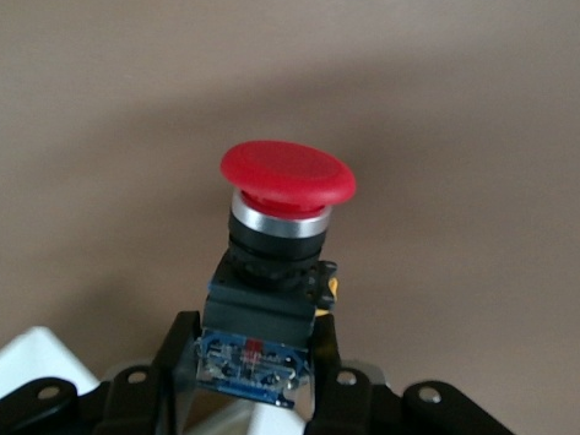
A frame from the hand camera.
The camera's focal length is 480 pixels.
Query: What would you say the width of the red cap is?
[A] 0.037m
[B] 0.060m
Result: A
Query: depth of the red cap
[A] 0.132m
[B] 0.018m
[C] 0.067m
[D] 0.034m
Result: A
